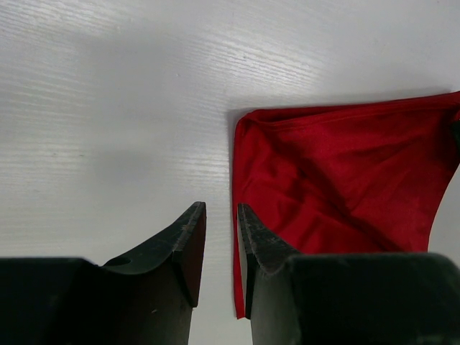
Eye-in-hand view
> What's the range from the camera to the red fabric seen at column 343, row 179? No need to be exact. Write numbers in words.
two hundred seventy-seven millimetres
